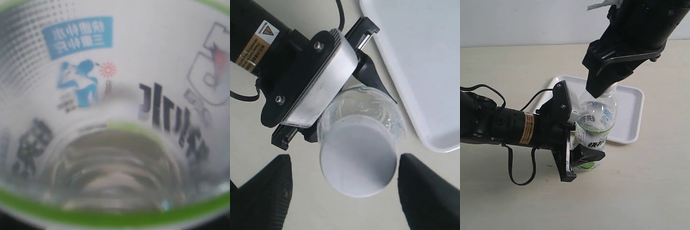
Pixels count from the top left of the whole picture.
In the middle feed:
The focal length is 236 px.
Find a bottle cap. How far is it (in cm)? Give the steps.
Location: (358, 157)
Opposite edges: (358, 115), (358, 197)
Apparent span = 197 − 115 = 82 px
Physical span ≈ 4.0 cm
Distance = focal length × physical span / apparent span = 236 × 4.0 / 82 = 11.5 cm
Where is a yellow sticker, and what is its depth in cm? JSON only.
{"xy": [260, 40], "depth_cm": 19.6}
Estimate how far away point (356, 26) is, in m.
0.240
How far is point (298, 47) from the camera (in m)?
0.187
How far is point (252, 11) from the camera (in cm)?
19.3
